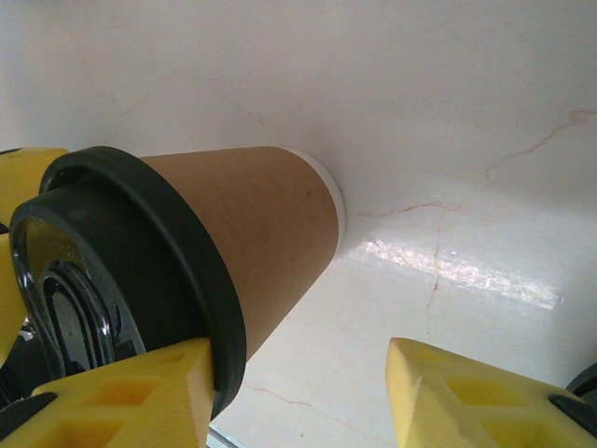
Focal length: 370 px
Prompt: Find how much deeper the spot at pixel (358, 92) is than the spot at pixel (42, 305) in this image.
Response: 3.0 centimetres

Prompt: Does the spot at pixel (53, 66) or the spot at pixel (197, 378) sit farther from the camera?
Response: the spot at pixel (53, 66)

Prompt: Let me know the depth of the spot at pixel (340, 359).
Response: 19.5 centimetres

